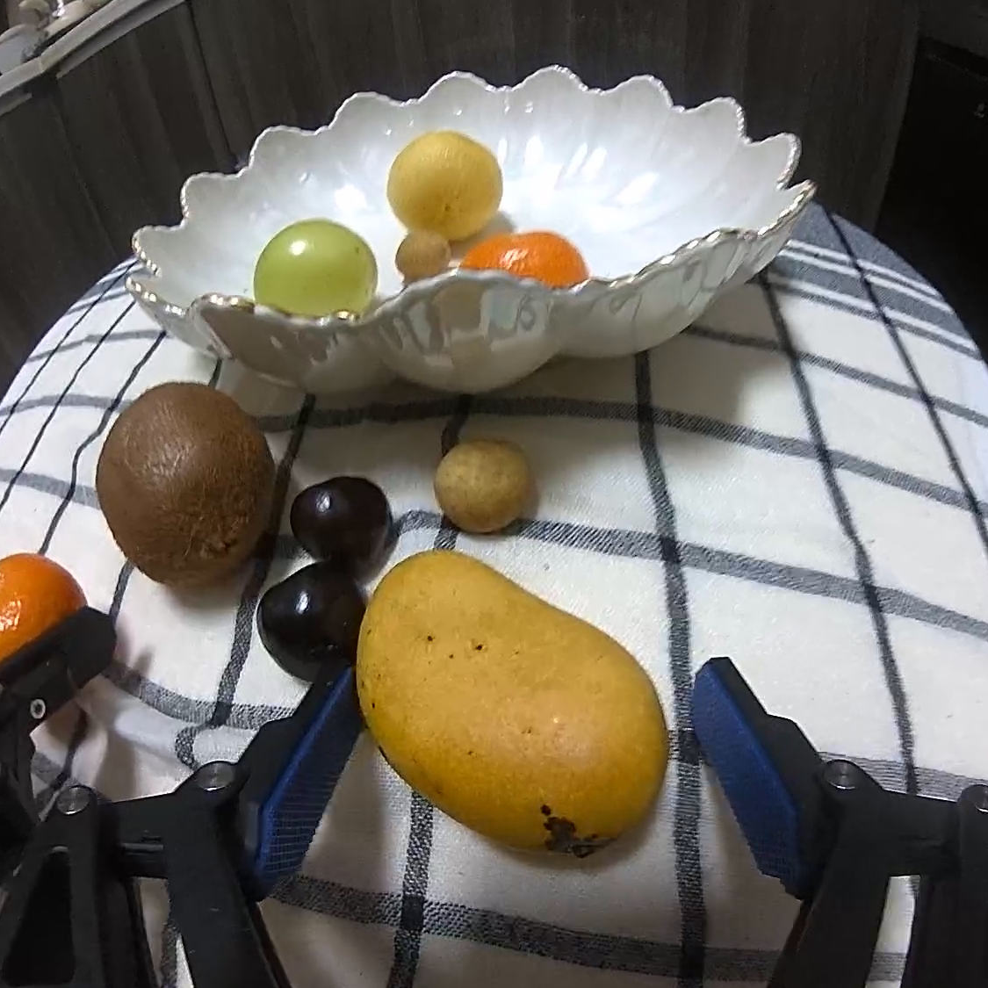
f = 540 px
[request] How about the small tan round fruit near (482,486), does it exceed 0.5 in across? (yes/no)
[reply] yes
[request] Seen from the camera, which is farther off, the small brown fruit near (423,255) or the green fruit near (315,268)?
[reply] The small brown fruit, by depth.
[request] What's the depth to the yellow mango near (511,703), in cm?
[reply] The yellow mango near (511,703) sits about 9.0 cm away.
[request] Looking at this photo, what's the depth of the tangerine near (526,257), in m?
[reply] The tangerine near (526,257) sits about 0.158 m away.
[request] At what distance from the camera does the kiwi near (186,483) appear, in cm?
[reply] Around 11.9 cm.
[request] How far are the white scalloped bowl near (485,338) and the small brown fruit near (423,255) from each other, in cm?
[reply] Estimated: 10.9 cm.
